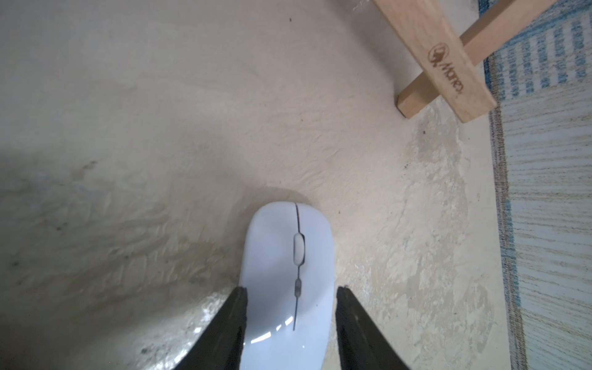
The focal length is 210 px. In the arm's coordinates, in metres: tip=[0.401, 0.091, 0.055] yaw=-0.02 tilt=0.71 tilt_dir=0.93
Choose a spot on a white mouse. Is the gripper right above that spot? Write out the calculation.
White mouse: pixel (285, 243)
Where the gripper would land: (281, 290)
Error right in the image: about 0.003 m
Error up in the image: about 0.022 m
Image right, in the arm's axes = (cos(yaw), sin(yaw)) = (cos(-0.02), sin(-0.02)) = (1.000, -0.020)
Image up, in the arm's axes = (-sin(yaw), cos(yaw)) = (0.020, 1.000)
Move = error right * image right + error up * image up = 0.003 * (1.000, -0.020) + 0.022 * (0.020, 1.000) = (0.003, 0.022) m
Goal = tip + move = (0.401, 0.091) + (0.003, 0.022) = (0.404, 0.113) m
Distance to move = sqrt(0.003^2 + 0.022^2) = 0.022 m
Lined up (within 0.02 m)? 0.022 >= 0.02, so no
